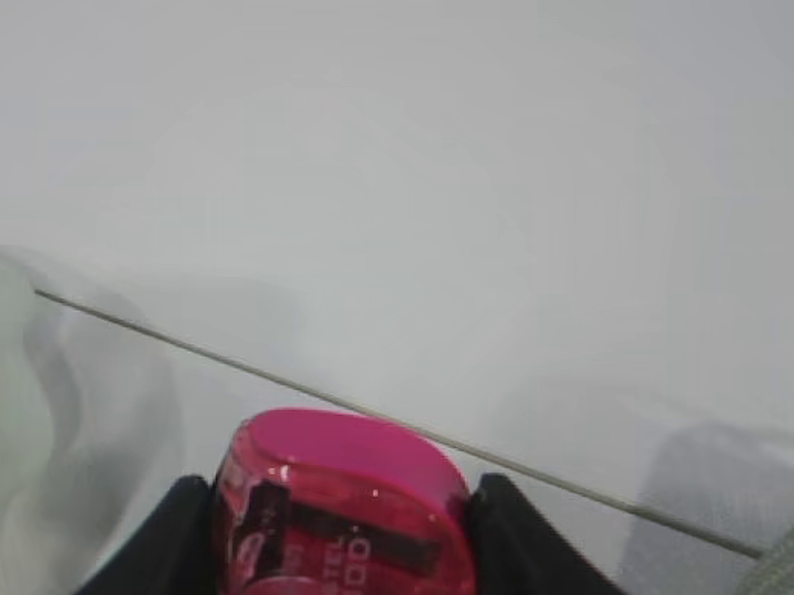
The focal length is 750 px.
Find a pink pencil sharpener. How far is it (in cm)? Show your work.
Location: (346, 565)
Endpoints: (216, 537), (465, 537)
Size in the image = 465 - 216 = 249 px
True size ~ 3.5 cm
Distance from the camera = focal length * true size / size in the image = 750 * 3.5 / 249 = 10.5 cm
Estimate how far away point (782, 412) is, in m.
0.36
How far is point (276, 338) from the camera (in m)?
0.36
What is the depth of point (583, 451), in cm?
34.1
